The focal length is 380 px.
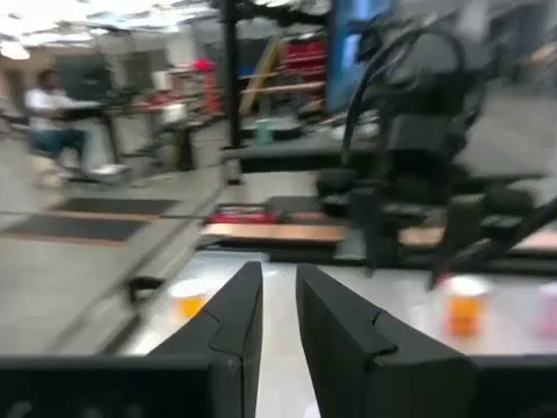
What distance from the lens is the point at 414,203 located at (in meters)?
0.36

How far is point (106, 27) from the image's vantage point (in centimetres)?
409.1

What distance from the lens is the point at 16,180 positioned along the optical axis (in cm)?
463.3

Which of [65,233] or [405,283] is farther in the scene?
[65,233]

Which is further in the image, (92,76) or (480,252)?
(92,76)

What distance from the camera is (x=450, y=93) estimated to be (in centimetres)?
34.0

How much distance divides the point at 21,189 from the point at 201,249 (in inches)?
183.20

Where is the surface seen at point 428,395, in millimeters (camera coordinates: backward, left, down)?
(-45, -17, 22)

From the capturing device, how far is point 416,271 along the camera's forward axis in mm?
648

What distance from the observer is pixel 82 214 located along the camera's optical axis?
3472 mm

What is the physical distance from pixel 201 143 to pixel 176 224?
1670mm

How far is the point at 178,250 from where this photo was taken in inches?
104.84

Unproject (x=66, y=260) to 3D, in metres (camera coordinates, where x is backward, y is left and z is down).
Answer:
(-2.623, 1.556, 0.380)

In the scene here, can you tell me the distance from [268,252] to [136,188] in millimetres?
3747

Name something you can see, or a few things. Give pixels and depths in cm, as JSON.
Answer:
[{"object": "seated person", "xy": [51, 110], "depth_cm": 366.7}]

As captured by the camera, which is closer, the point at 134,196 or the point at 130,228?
the point at 130,228

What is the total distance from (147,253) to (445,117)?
258.6 cm

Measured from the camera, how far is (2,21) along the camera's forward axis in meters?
3.94
